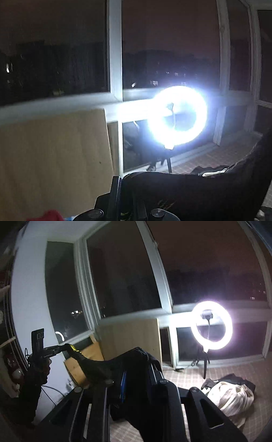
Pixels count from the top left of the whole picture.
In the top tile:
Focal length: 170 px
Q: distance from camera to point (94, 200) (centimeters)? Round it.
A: Depth: 58 cm.
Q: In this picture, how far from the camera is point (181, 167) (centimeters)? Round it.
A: 92 cm.
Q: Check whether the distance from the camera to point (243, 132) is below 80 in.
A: yes
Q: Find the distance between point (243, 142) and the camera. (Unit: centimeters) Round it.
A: The depth is 127 cm.
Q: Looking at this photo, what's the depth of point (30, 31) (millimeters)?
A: Maybe 463 mm.
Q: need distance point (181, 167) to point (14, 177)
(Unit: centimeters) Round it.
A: Around 86 cm, point to point.
